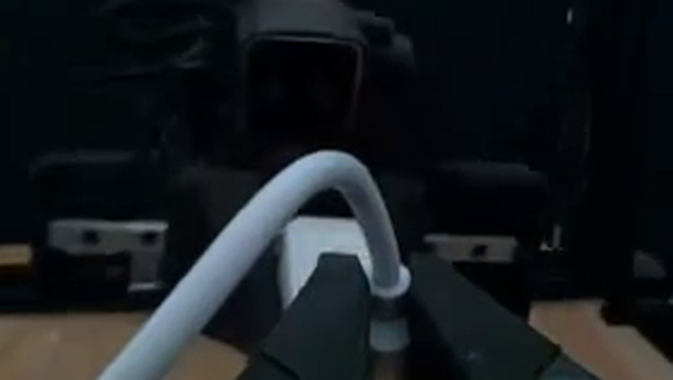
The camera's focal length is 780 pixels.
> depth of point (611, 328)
25.7 inches.
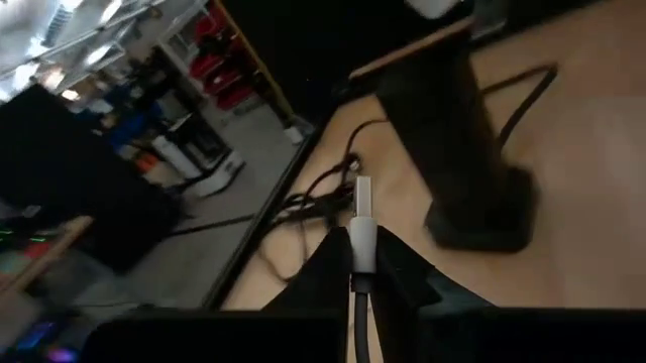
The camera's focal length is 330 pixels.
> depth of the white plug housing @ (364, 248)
3.5 inches.
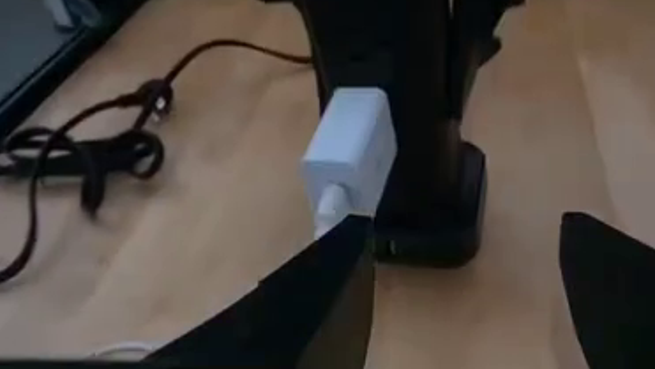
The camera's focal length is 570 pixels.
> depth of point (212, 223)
15.2 inches.
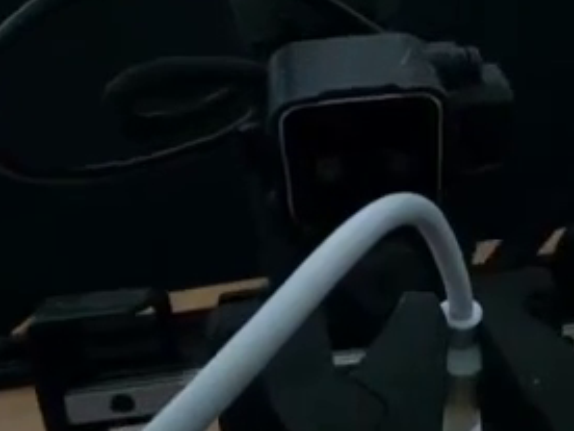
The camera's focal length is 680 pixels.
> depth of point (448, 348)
3.3 inches.
